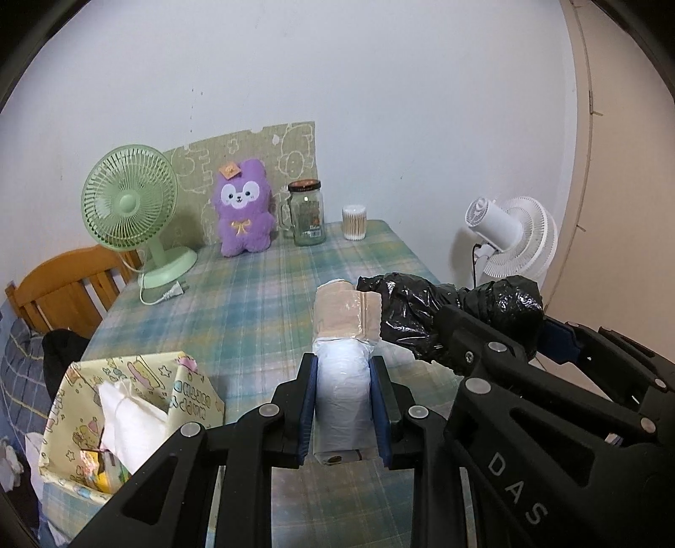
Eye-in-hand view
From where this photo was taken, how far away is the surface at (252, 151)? Estimated at 52.5cm.
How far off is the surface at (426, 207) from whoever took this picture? Somewhere near 70.3cm.
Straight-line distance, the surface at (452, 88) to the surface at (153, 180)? The distance is about 76.2cm.
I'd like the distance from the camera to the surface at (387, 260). It's about 50.4cm away.
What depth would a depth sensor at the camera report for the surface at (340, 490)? I'd say 18.7cm.
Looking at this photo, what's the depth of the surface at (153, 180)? It's 35.6cm away.
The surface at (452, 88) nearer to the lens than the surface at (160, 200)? No
